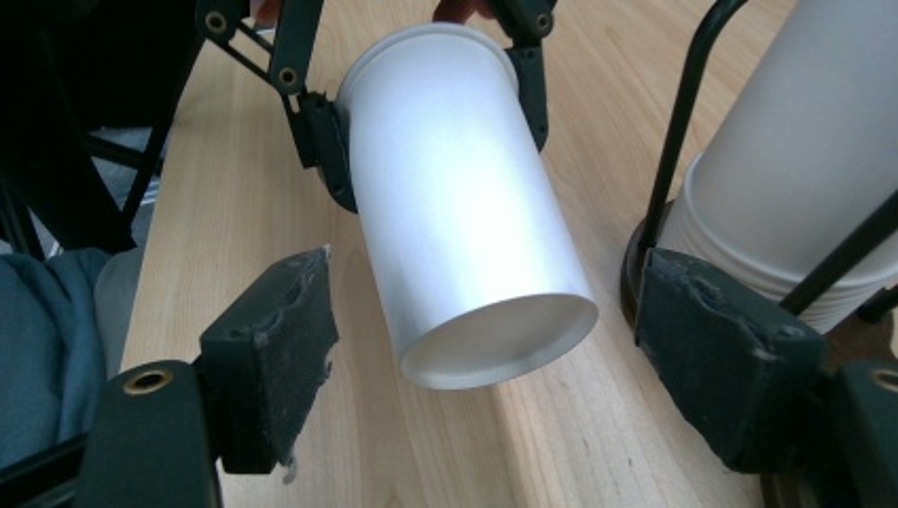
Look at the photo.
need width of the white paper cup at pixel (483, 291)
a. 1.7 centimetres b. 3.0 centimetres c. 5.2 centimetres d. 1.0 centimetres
c

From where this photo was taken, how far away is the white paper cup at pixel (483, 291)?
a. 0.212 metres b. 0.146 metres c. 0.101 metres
c

